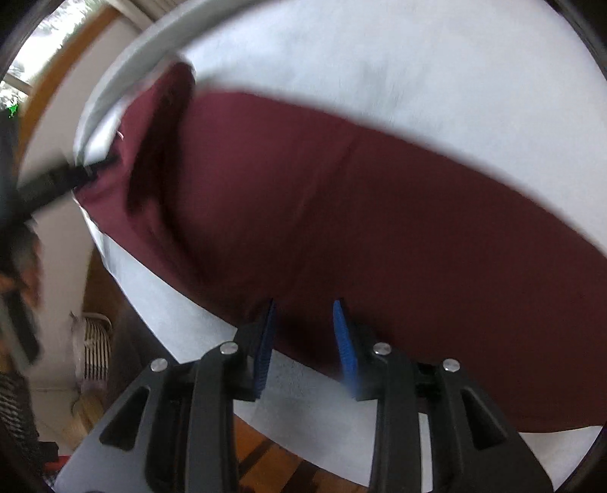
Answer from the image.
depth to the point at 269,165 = 0.171 metres
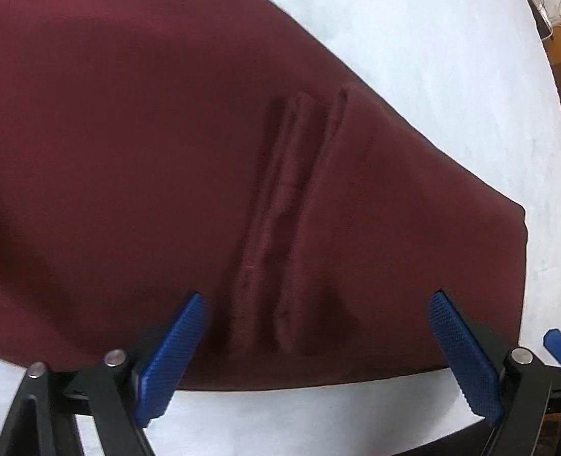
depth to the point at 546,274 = 0.336 metres
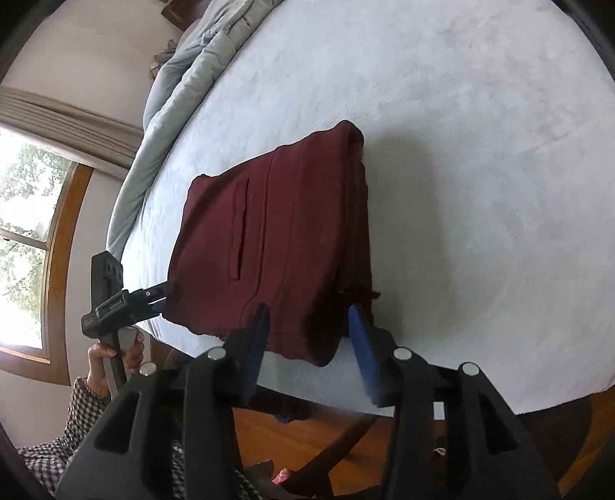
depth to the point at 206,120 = 0.589 metres
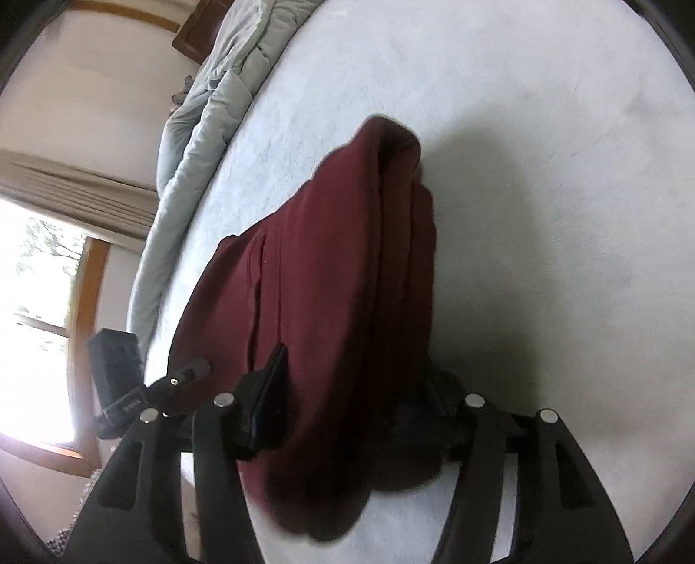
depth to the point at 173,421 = 0.066 metres
